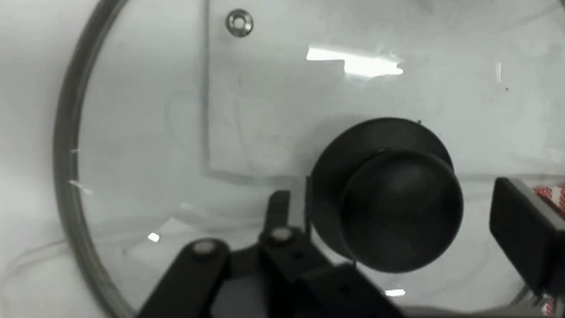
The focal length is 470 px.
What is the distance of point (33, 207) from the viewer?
0.210 meters

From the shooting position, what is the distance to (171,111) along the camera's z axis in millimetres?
206

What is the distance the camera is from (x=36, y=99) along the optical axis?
20.0 cm

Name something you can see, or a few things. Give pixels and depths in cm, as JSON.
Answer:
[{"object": "black knob", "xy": [400, 211], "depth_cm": 16.7}]

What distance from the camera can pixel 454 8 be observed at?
0.208 meters

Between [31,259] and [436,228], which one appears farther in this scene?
[31,259]

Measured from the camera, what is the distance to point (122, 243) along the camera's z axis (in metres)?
0.218

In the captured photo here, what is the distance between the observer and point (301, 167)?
0.218 meters

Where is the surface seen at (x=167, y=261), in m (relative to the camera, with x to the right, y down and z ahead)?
(-0.052, 0.047, 0.222)

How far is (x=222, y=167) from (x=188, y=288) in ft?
0.375

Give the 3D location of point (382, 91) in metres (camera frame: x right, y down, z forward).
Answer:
(0.046, -0.031, 0.214)

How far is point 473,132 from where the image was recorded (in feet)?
0.732

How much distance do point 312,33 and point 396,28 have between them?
0.126 feet

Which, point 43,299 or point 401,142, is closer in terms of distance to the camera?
point 401,142

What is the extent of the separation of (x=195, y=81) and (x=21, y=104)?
70 millimetres

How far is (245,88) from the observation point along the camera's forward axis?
0.207 m
